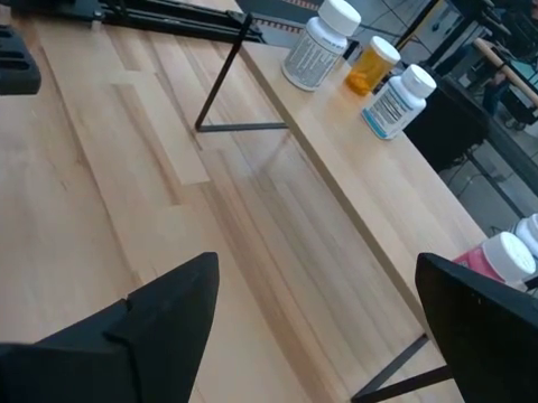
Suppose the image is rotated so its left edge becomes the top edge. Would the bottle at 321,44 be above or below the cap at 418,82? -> above
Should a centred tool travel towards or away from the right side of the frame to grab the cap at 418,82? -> towards
